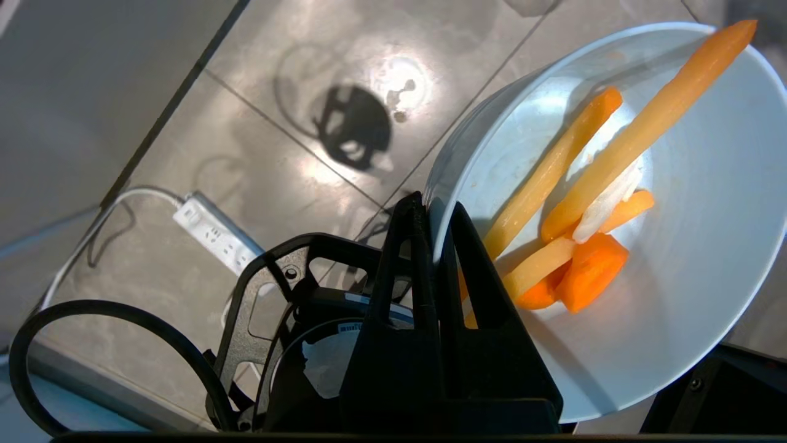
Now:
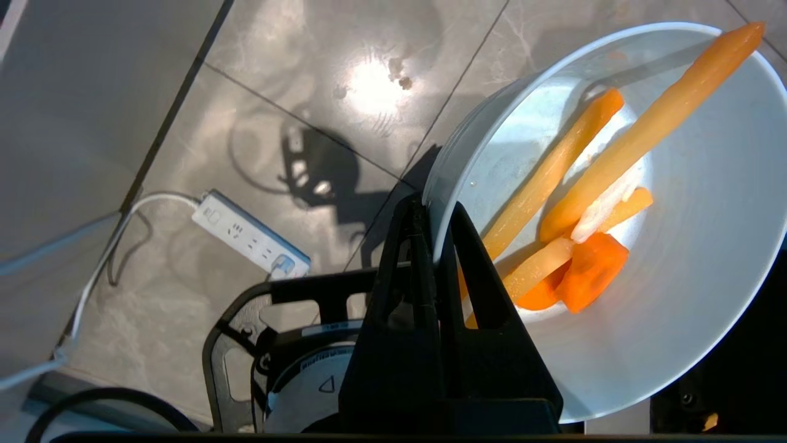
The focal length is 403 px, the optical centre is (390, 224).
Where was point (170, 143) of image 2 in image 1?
[161, 141]
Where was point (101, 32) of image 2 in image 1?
[80, 68]
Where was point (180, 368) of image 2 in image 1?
[146, 352]
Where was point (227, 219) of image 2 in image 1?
[207, 223]
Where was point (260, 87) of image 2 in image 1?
[256, 101]
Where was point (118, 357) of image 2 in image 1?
[89, 333]
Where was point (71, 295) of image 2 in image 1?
[45, 277]
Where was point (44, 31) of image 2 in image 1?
[13, 78]
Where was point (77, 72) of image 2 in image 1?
[52, 103]
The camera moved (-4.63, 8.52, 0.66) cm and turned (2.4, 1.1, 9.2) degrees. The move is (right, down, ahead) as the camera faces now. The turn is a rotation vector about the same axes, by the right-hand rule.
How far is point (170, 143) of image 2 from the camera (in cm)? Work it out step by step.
In image 1: (161, 141)
Lens distortion: small
With the camera's turn undone = (161, 141) rotated by (-2.4, -1.1, -9.2) degrees = (143, 196)
Disparity in y = 196 - 143 = 53 px
Pixels from centre = 196 - 224 = -28 px
Depth = (focal length × move down - pixels from centre × move ahead) / disparity = (403 × 8.52 - (-28) × 0.66) / 53 = (3433.56 - (-18.48)) / 53 = 3452.04 / 53 = 65.1 cm
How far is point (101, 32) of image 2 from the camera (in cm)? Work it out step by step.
In image 1: (80, 68)
Lens distortion: small
With the camera's turn undone = (80, 68) rotated by (-2.4, -1.1, -9.2) degrees = (52, 137)
Disparity in y = 137 - 32 = 105 px
Pixels from centre = 137 - 224 = -87 px
Depth = (focal length × move down - pixels from centre × move ahead) / disparity = (403 × 8.52 - (-87) × 0.66) / 105 = (3433.56 - (-57.42)) / 105 = 3490.98 / 105 = 33.2 cm
